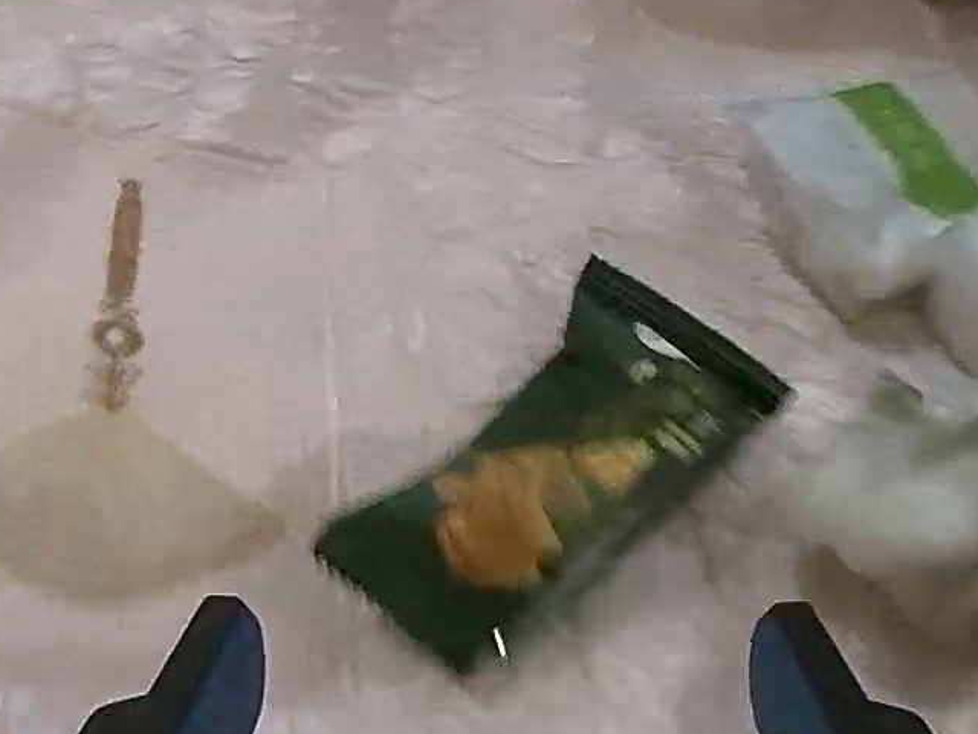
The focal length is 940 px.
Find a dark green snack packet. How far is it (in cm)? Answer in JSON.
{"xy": [641, 398], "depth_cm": 17.1}
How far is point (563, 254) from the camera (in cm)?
21.4
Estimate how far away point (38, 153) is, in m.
0.210
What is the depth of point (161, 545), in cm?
17.0
